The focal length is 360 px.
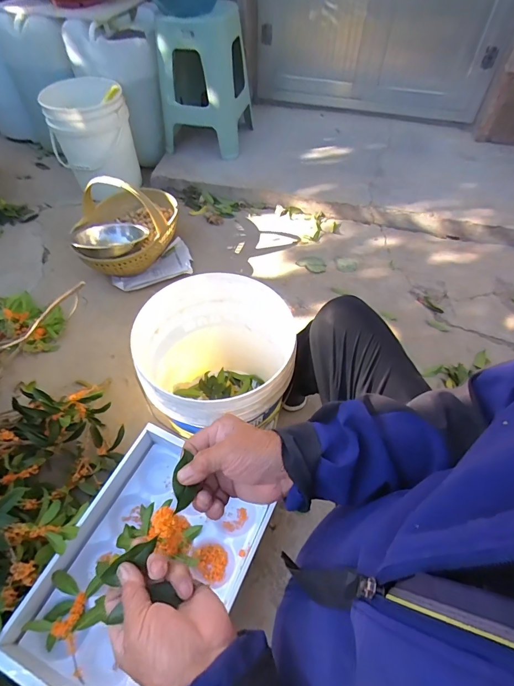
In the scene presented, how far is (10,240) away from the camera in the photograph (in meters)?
1.56

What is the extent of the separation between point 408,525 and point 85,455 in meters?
0.89

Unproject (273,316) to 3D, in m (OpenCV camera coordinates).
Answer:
(0.040, -0.063, 0.874)

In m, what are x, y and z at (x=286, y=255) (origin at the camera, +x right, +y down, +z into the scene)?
(0.118, -0.350, 1.453)

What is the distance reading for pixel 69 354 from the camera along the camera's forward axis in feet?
3.69

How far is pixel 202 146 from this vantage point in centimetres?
190.3

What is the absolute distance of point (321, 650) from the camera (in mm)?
268

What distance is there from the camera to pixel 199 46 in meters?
1.55

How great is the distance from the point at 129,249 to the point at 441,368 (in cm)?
107.7

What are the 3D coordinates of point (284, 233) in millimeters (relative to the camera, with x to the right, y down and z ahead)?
(119, -477, 1583)

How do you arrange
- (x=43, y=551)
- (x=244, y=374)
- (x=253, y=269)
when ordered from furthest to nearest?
(x=253, y=269), (x=244, y=374), (x=43, y=551)

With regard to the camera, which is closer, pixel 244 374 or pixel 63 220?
pixel 244 374

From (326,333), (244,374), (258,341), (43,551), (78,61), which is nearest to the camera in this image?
(326,333)

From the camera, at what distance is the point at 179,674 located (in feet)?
0.83

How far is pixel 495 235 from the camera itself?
153.7 cm

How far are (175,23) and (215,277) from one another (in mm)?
1442

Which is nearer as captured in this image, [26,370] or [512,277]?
[26,370]

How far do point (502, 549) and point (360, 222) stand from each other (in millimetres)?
1657

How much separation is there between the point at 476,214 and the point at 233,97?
1257mm

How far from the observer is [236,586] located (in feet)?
2.34

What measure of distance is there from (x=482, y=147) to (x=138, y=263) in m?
1.94

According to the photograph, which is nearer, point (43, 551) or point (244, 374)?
point (43, 551)

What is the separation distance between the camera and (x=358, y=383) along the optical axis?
1.669 ft
